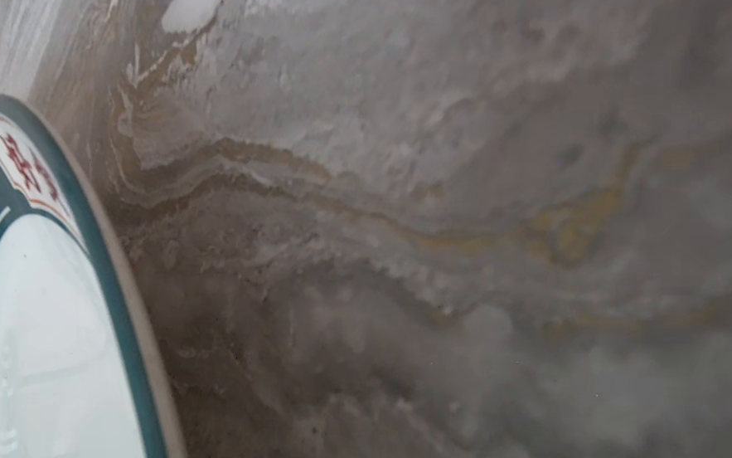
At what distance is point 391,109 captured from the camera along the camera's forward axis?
0.296 feet

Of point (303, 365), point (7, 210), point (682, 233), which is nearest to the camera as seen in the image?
point (682, 233)

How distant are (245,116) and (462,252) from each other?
5.1cm

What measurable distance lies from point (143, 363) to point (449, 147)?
0.050 metres

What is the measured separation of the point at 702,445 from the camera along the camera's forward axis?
6.5 centimetres

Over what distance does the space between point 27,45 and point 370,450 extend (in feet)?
0.589

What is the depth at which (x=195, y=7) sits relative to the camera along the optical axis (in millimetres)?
121

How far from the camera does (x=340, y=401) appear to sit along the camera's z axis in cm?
9.1

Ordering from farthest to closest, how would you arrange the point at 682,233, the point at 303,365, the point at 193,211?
1. the point at 193,211
2. the point at 303,365
3. the point at 682,233

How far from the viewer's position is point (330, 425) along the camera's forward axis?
92 millimetres

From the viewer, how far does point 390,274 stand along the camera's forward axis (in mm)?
88

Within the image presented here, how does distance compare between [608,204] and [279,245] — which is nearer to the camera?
[608,204]

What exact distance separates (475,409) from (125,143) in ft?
0.344

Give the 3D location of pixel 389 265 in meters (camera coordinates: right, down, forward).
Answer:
(0.003, 0.005, 0.088)

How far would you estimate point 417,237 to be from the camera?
0.086 meters

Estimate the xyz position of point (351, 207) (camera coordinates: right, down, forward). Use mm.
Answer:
(-3, -3, 93)

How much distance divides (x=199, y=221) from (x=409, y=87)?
0.170 ft

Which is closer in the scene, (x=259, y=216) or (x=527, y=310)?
(x=527, y=310)

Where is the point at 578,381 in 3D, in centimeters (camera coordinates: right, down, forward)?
(2.3, 1.7, 7.2)

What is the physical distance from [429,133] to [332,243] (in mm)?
22

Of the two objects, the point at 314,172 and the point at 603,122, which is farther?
the point at 314,172

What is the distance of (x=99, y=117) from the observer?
146 millimetres

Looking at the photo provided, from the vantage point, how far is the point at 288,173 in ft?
0.333
